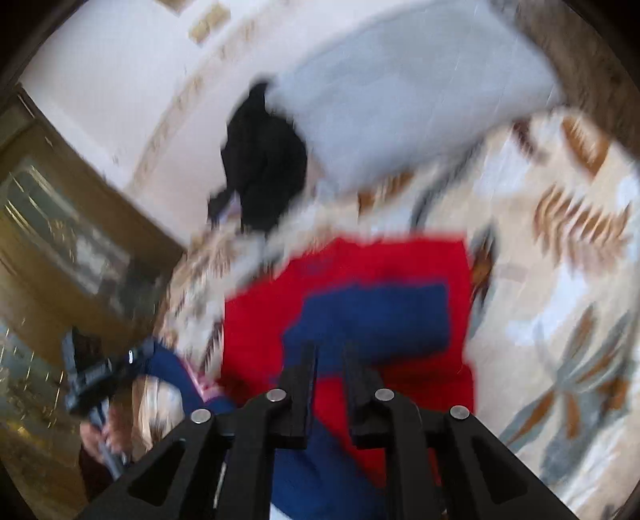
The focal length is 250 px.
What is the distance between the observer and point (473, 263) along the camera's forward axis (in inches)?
9.67

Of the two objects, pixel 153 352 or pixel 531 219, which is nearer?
pixel 531 219

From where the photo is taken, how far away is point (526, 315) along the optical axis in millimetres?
174

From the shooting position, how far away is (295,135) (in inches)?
20.81

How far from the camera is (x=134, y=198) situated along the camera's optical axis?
3.480ft

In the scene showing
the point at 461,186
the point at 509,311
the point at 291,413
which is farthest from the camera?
the point at 461,186

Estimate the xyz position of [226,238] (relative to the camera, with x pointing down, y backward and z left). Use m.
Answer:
(-0.136, -0.715, 0.307)

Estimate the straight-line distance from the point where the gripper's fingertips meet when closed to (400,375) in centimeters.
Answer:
11.7

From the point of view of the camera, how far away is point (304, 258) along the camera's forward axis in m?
0.425

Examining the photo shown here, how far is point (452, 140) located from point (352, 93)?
7.95 inches

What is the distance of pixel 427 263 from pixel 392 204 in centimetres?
16.7

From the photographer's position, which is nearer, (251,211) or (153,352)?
(153,352)

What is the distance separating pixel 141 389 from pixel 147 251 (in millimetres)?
857

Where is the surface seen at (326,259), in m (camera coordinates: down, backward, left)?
(-0.036, -0.384, -0.002)

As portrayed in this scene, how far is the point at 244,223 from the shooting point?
0.675m

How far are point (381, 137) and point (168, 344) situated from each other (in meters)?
0.760

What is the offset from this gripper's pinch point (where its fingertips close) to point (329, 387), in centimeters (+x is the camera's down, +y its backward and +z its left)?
(7.6, -11.6, -0.4)

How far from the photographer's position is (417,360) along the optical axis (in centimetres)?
20.2

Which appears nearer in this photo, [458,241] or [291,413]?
[291,413]

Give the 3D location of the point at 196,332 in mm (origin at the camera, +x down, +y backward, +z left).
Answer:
(126, -547, 322)

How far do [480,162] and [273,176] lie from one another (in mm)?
472

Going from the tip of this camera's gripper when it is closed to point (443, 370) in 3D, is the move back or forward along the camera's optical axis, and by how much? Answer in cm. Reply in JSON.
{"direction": "forward", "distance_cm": 5.9}

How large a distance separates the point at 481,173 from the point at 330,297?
0.983 feet

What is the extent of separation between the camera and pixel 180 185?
3.444 feet

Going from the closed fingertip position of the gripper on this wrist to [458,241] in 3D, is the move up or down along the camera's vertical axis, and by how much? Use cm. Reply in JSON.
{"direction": "up", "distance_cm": 8.4}

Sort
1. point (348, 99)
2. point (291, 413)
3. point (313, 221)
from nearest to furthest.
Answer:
point (291, 413) < point (348, 99) < point (313, 221)

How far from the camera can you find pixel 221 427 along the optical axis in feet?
0.214
